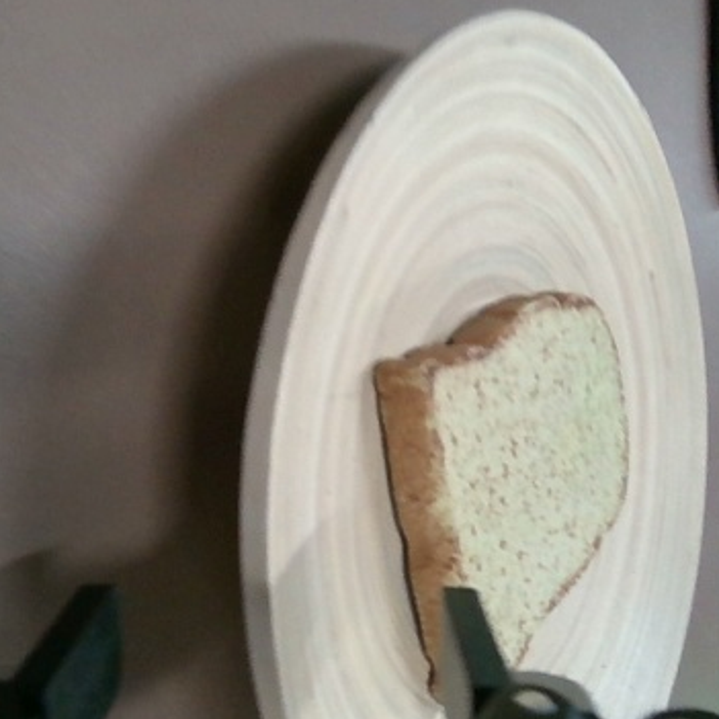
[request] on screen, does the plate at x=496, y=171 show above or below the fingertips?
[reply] Above.
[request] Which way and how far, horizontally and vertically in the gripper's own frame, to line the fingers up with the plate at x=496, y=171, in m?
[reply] Right: 0.068 m, then up: 0.115 m.
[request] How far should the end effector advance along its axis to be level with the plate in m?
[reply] 0.121 m.
